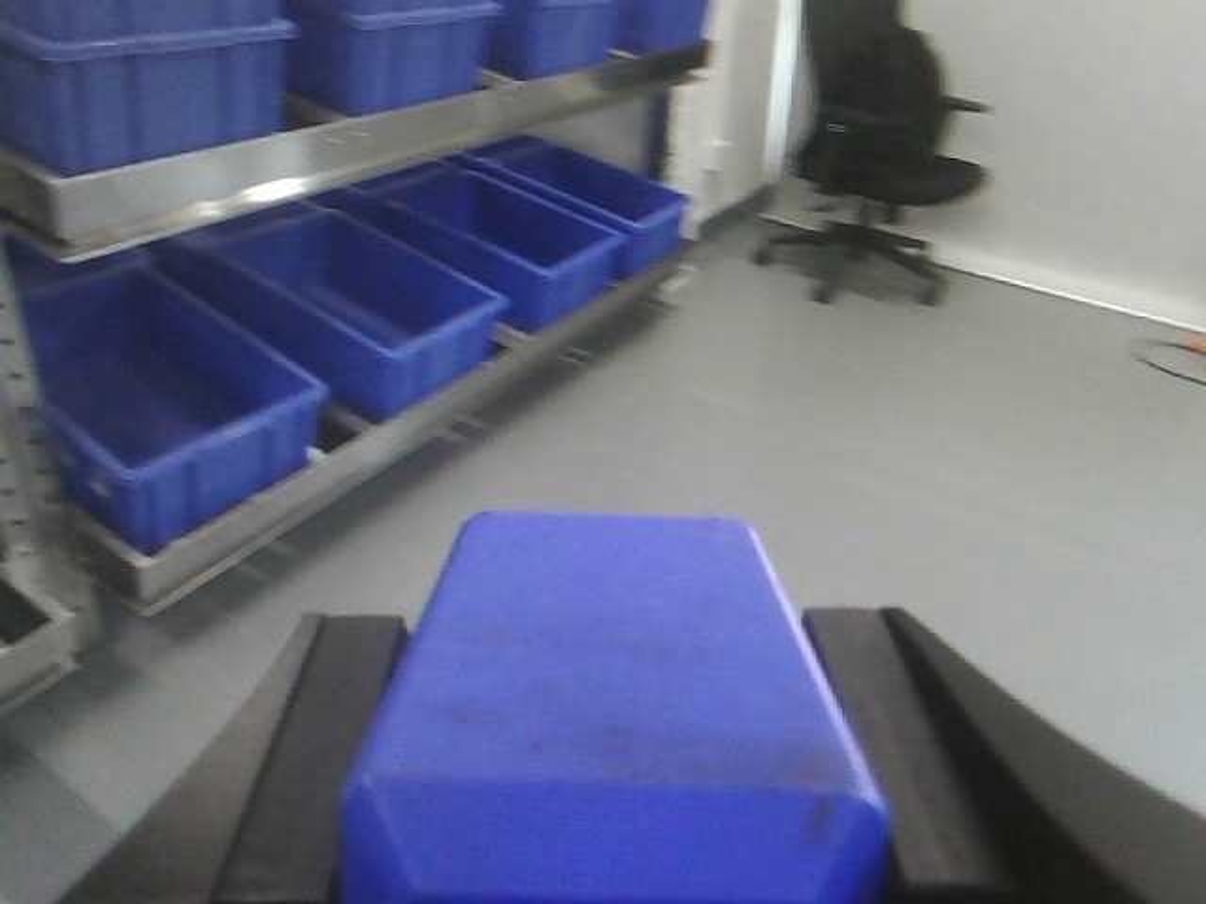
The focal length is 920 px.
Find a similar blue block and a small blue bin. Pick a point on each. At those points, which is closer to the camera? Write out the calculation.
Similar blue block: at (609, 726), depth ≈ 8.1 cm
Small blue bin: at (110, 102), depth ≈ 104.9 cm
Compare the depths: 8.1 < 104.9
Answer: similar blue block
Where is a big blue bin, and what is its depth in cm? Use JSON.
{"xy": [588, 177], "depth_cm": 259.4}
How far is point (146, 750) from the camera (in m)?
1.283
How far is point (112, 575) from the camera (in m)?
1.307
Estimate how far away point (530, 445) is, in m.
2.055
